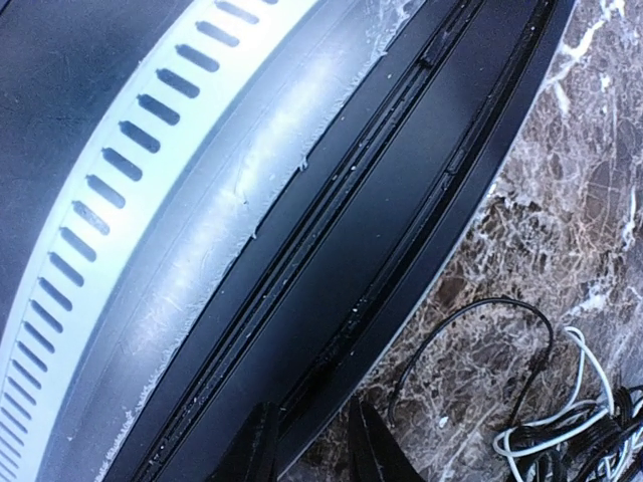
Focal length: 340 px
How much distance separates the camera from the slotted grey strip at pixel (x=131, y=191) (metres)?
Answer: 0.100 metres
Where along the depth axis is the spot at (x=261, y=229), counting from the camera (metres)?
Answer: 0.106 metres
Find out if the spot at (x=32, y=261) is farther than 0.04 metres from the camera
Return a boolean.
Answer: true
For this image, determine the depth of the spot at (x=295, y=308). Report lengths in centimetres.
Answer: 11.0 centimetres
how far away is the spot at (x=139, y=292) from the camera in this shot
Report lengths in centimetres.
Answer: 10.3 centimetres
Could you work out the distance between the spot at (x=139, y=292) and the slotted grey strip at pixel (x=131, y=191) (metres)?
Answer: 0.033 metres
